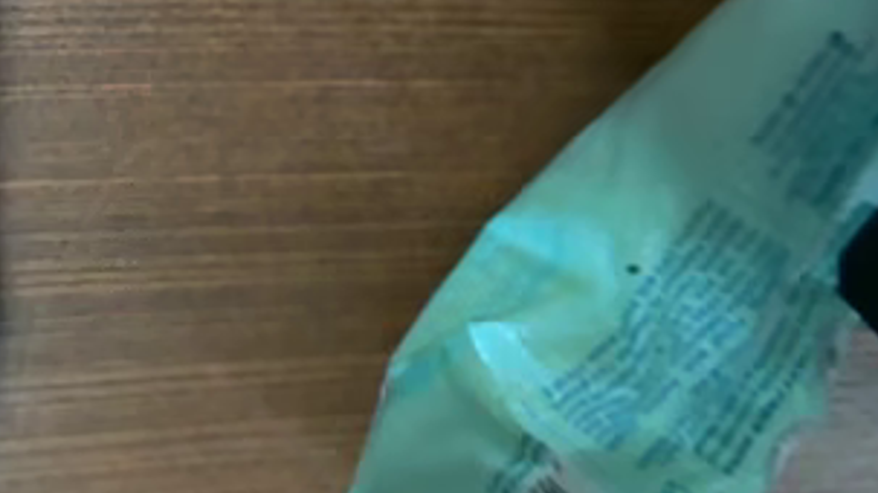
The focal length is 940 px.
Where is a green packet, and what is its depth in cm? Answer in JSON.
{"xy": [609, 363], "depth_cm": 13.9}
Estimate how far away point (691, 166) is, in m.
0.130
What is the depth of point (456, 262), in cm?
16.4
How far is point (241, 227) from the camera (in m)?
0.155
